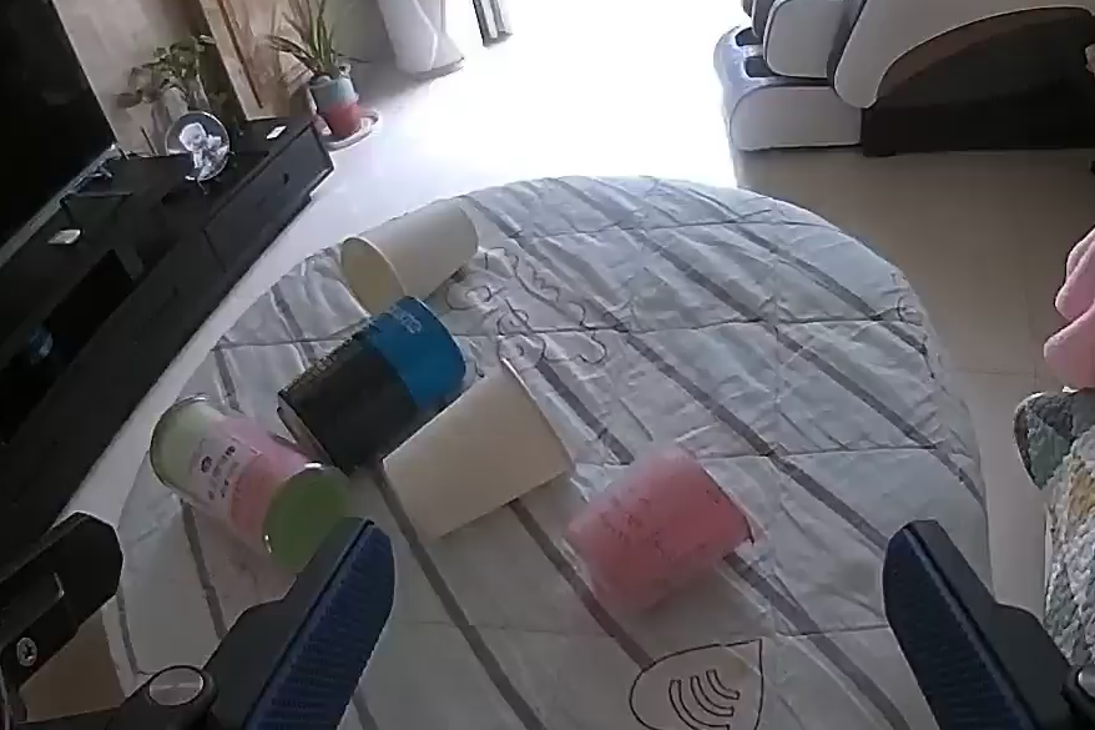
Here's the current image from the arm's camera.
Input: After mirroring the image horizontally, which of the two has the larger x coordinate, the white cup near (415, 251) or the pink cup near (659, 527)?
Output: The white cup.
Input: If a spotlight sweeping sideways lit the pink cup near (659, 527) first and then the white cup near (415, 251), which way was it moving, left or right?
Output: Left.
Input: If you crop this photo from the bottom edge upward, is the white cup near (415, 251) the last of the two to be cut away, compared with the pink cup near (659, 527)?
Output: Yes.
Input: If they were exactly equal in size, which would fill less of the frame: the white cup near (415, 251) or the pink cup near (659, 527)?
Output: The white cup.
